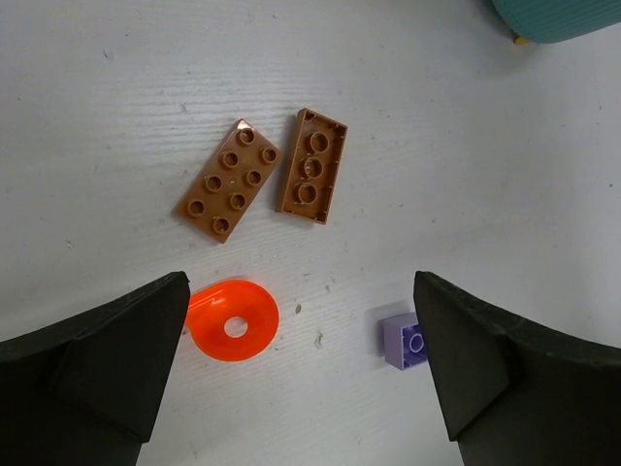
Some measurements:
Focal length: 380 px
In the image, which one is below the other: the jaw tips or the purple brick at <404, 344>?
the purple brick at <404, 344>
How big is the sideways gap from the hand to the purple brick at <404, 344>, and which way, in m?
right 0.069 m
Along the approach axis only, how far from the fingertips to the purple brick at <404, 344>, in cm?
2.8 cm
